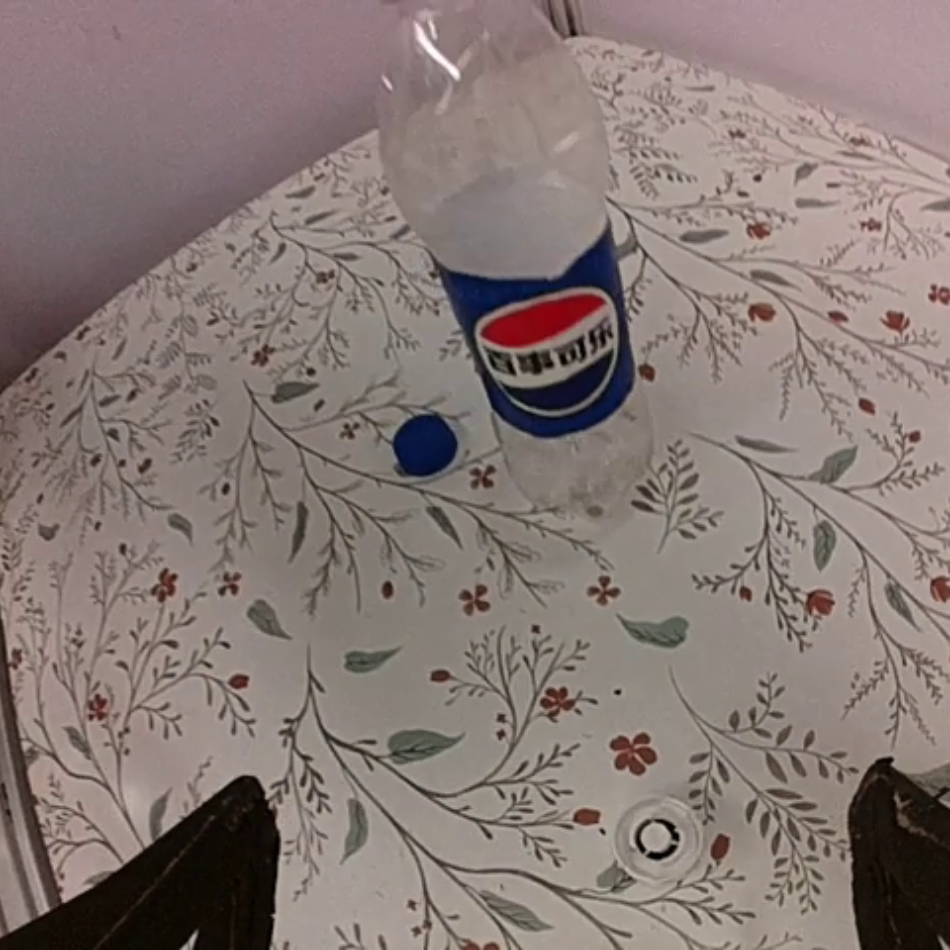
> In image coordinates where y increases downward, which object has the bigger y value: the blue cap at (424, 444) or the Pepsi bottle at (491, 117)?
The blue cap
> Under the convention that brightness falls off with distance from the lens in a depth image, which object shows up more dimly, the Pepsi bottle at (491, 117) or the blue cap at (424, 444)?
The blue cap
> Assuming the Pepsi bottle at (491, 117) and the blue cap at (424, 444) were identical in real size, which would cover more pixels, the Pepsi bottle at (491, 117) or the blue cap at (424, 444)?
The Pepsi bottle
